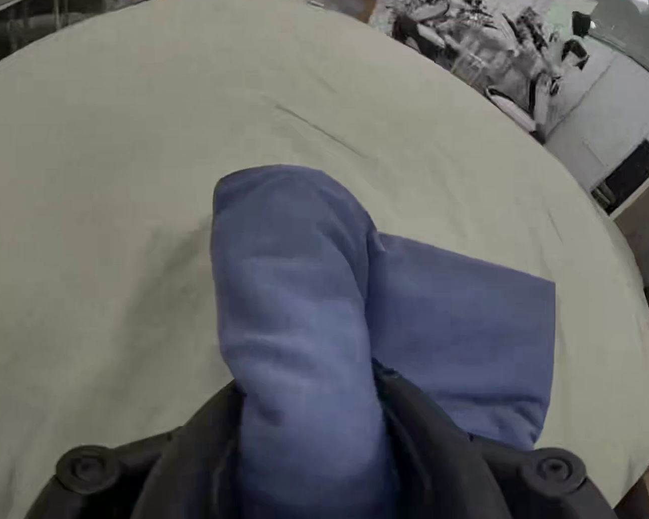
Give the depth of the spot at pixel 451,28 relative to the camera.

319.9 cm.

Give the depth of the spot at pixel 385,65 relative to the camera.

46.9 cm.

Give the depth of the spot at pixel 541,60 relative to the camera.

151.6 cm.

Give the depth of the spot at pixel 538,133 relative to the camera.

191.8 cm.

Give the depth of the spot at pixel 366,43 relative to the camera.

53.4 cm.

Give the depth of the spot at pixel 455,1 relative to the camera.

211.8 cm.

